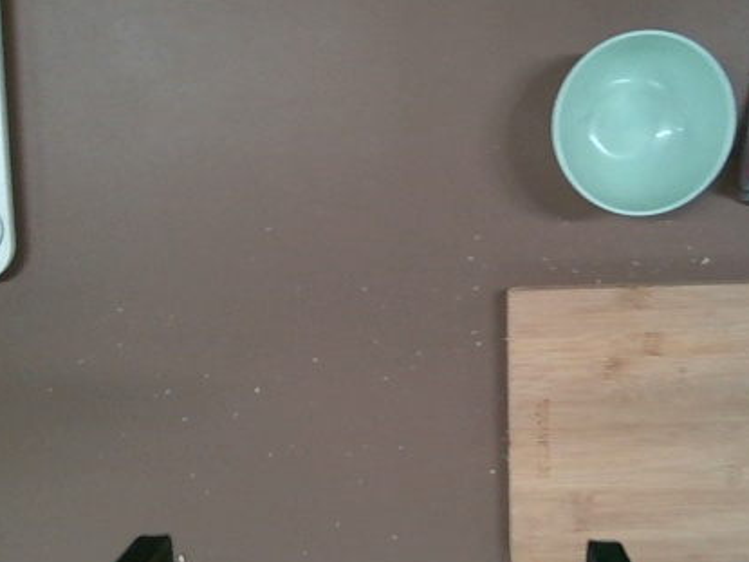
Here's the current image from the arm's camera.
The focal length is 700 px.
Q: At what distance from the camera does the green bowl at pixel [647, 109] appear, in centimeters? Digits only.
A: 49.1
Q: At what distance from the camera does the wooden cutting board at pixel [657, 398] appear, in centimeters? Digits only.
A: 54.2
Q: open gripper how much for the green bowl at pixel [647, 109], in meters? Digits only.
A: 0.118
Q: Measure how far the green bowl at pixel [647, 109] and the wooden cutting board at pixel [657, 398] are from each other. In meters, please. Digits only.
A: 0.218
